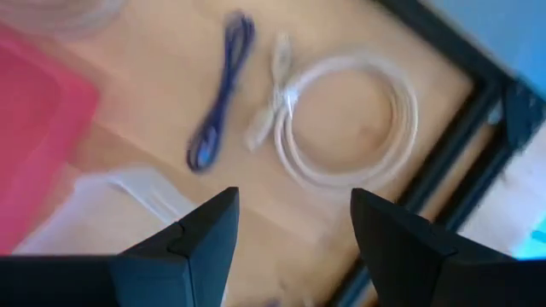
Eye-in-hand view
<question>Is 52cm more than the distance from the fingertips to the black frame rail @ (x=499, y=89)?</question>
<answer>yes</answer>
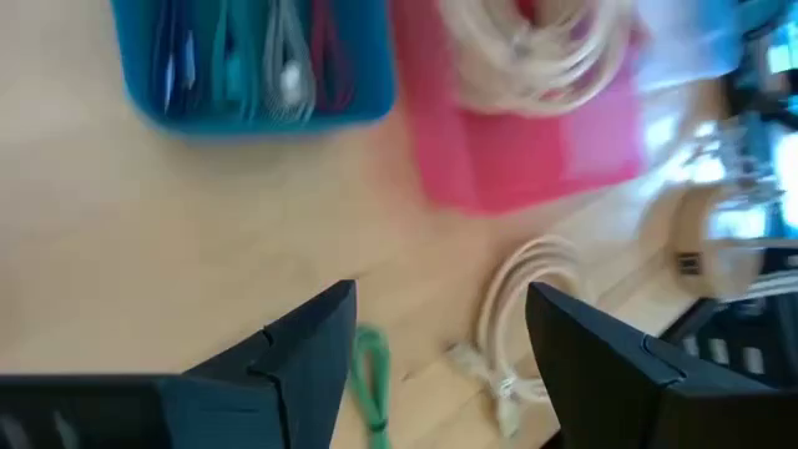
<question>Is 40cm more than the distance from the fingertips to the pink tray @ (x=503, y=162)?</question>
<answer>yes</answer>
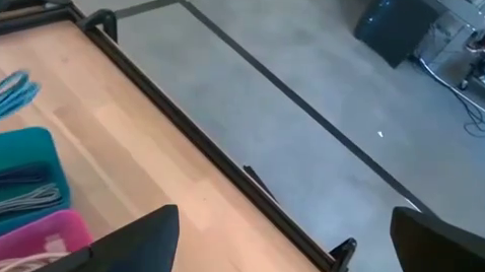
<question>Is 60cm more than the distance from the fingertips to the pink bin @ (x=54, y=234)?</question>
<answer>yes</answer>
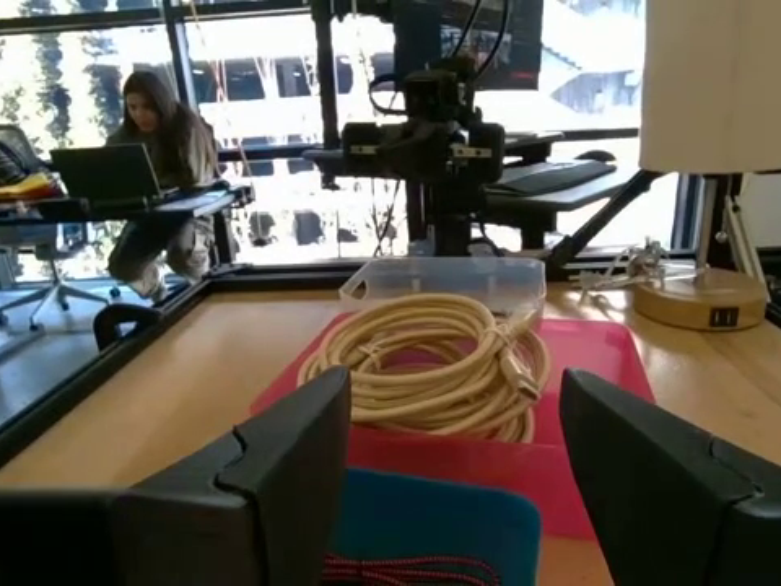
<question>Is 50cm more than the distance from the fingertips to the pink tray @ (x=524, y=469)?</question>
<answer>yes</answer>
